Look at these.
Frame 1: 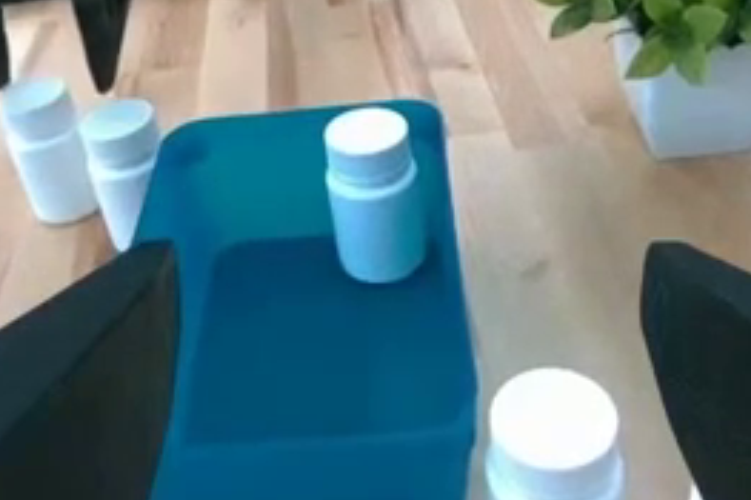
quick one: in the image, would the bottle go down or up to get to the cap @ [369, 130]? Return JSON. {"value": "up"}
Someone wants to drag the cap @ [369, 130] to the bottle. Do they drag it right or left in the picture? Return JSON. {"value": "right"}
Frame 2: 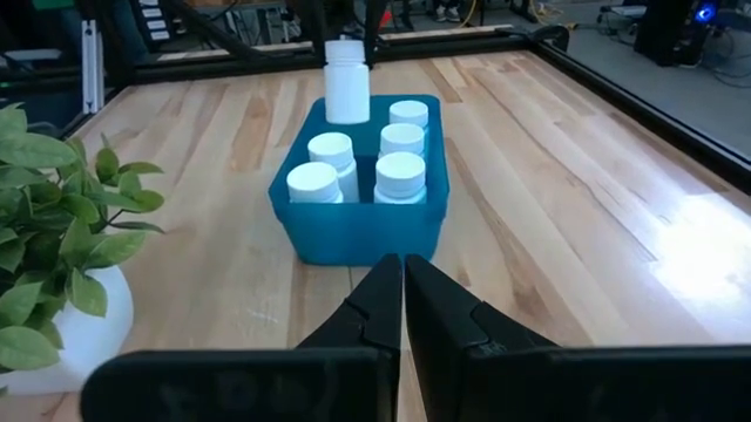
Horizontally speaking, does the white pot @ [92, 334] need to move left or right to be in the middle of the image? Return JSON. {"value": "right"}
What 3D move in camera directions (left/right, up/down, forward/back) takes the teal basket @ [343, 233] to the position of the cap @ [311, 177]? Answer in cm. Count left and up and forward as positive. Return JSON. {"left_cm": 2.3, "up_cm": 4.0, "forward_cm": 0.4}
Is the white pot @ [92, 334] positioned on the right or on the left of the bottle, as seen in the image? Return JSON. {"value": "left"}
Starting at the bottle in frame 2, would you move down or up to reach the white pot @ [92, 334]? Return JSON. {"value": "down"}
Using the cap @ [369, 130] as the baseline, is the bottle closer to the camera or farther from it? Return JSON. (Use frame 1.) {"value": "closer"}
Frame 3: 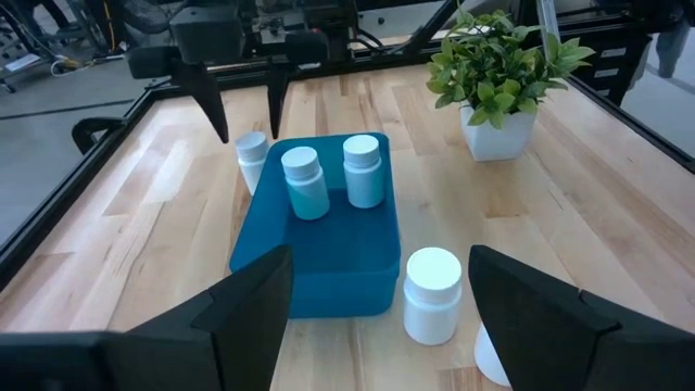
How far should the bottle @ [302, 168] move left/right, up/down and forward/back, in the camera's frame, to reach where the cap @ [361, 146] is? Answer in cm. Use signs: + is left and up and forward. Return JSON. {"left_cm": -5.6, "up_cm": 2.4, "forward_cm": 1.3}
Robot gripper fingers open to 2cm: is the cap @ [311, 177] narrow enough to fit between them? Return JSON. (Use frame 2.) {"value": false}
